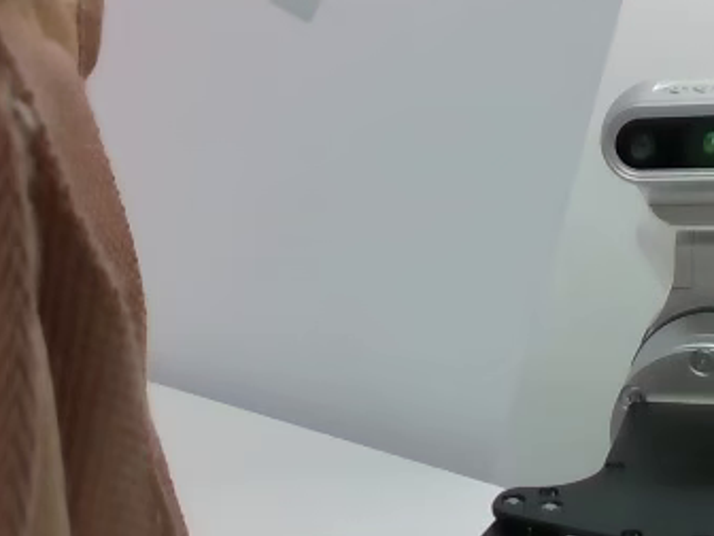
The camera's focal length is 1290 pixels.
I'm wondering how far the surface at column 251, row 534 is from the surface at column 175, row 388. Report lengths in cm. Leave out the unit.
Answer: 30.5
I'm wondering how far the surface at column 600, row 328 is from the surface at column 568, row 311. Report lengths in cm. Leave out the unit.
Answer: 4.3
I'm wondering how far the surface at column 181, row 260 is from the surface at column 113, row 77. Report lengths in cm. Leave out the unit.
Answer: 13.3
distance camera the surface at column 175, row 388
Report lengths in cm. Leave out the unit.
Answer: 93.7
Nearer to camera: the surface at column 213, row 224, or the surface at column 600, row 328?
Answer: surface at column 213, row 224
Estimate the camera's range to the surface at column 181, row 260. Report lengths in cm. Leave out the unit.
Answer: 91.7
